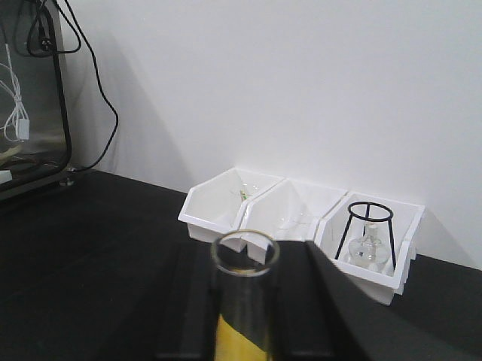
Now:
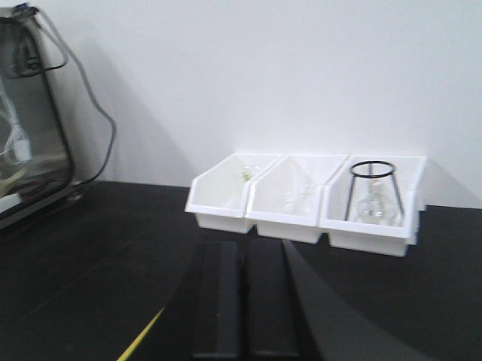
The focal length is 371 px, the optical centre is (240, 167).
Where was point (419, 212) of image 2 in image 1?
[410, 261]
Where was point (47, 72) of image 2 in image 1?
[58, 55]
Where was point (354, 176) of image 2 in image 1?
[351, 215]
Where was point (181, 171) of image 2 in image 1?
[179, 175]
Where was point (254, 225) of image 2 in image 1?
[246, 246]
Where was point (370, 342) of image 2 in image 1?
on the gripper
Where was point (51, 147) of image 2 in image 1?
[51, 126]
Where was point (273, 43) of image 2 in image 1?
[291, 68]
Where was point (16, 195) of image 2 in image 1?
[8, 171]
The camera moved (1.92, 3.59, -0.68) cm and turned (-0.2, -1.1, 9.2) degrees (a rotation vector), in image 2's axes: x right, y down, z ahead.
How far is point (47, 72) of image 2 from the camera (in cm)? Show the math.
Same point in image 1: (58, 55)
Lens distortion: small
Without the rotation = (58, 55) rotated by (0.2, 1.1, -9.2) degrees = (51, 84)
Disparity in y = 84 - 72 = 12 px
Pixels from centre = 84 - 167 = -83 px
Depth = (focal length × move down - pixels from centre × move ahead) / disparity = (371 × 3.59 - (-83) × (-0.68)) / 12 = (1331.89 - 56.44) / 12 = 1275.45 / 12 = 106.3 cm
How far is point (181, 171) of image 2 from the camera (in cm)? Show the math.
Same point in image 1: (179, 175)
Lens distortion: small
Without the rotation = (179, 175) rotated by (0.2, 1.1, -9.2) degrees = (188, 183)
Disparity in y = 183 - 171 = 12 px
Pixels from centre = 183 - 167 = 16 px
Depth = (focal length × move down - pixels from centre × move ahead) / disparity = (371 × 3.59 - 16 × (-0.68)) / 12 = (1331.89 - (-10.88)) / 12 = 1342.77 / 12 = 111.9 cm
